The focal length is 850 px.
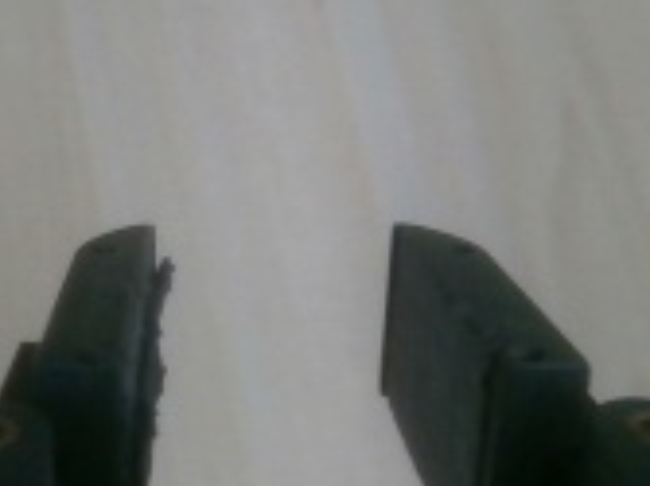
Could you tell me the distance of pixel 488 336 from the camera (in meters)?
0.079

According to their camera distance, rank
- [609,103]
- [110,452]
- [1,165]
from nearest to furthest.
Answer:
[110,452] → [1,165] → [609,103]

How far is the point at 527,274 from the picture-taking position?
0.862 feet

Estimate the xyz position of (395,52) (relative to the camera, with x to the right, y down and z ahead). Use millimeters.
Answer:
(21, -60, 272)

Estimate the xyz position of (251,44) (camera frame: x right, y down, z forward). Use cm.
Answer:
(-2.3, -6.1, 26.1)

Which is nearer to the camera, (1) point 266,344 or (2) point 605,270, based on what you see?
(1) point 266,344

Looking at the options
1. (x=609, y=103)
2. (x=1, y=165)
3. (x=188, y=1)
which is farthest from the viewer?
(x=609, y=103)

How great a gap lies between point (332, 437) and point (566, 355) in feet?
0.547

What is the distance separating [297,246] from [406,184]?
3.9 centimetres

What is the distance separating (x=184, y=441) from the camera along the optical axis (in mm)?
226

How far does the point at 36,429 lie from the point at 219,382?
0.546 ft

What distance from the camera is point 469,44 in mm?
278

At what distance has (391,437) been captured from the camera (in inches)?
9.46

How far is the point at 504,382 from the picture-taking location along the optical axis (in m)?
0.075

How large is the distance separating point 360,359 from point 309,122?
7.3cm

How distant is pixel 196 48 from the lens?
10.09 inches

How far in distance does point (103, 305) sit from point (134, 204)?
16.2 centimetres

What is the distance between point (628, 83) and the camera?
28.8 centimetres

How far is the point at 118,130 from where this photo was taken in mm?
244

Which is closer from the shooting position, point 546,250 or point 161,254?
point 161,254

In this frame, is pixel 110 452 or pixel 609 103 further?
pixel 609 103

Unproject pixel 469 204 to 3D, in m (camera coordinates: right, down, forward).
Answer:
(0.042, -0.012, 0.264)

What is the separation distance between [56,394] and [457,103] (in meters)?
0.218
